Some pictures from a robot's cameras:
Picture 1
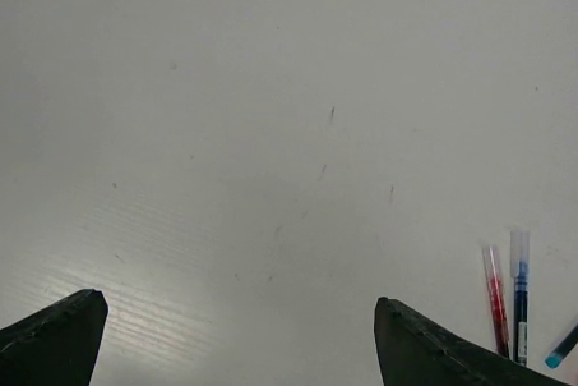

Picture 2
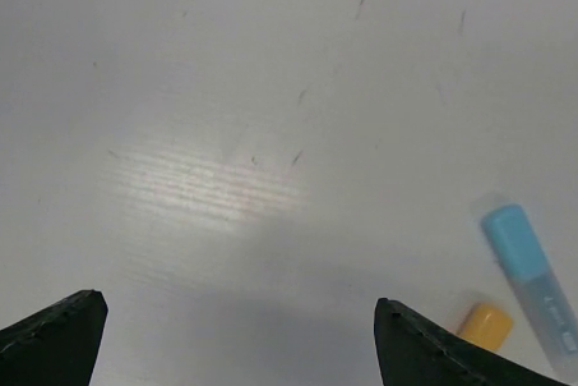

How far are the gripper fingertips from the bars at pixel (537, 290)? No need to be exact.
~23 cm
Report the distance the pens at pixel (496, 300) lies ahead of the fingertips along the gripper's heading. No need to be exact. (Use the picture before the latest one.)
~16 cm
